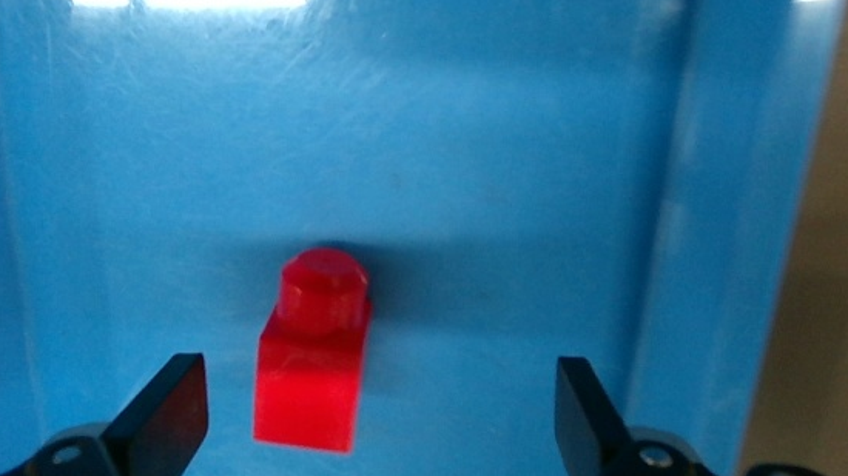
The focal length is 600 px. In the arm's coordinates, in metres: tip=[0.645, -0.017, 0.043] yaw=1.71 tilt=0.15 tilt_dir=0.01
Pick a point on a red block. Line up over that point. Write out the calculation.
Red block: pixel (312, 341)
Where the gripper would land: (390, 316)
Gap right in the picture: about -0.021 m
Gap up in the picture: about 0.008 m (as if seen from straight overhead; perspective puts the point's pixel below the landing spot)
Picture right, in the arm's axes = (cos(yaw), sin(yaw)) = (cos(1.71), sin(1.71)) = (-0.139, 0.990)
Picture up, in the arm's axes = (-sin(yaw), cos(yaw)) = (-0.990, -0.139)
Move = gap right * picture right + gap up * picture up = -0.021 * (-0.139, 0.990) + 0.008 * (-0.990, -0.139) = (-0.005, -0.022) m
Goal = tip + move = (0.645, -0.017) + (-0.005, -0.022) = (0.640, -0.039) m
Distance to move = sqrt((-0.005)^2 + (-0.022)^2) = 0.023 m
Lined up already (within 0.02 m)? 0.023 >= 0.02, so no
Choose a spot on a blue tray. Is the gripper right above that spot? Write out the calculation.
Blue tray: pixel (494, 43)
Where the gripper would land: (390, 316)
Gap right in the picture: about 0.035 m
Gap up in the picture: about 0.092 m
Picture right, in the arm's axes = (cos(yaw), sin(yaw)) = (cos(1.71), sin(1.71)) = (-0.139, 0.990)
Picture up, in the arm's axes = (-sin(yaw), cos(yaw)) = (-0.990, -0.139)
Move = gap right * picture right + gap up * picture up = 0.035 * (-0.139, 0.990) + 0.092 * (-0.990, -0.139) = (-0.096, 0.022) m
Goal = tip + move = (0.645, -0.017) + (-0.096, 0.022) = (0.549, 0.005) m
Distance to move = sqrt((-0.096)^2 + 0.022^2) = 0.098 m
Lined up (within 0.02 m)? 0.098 >= 0.02, so no
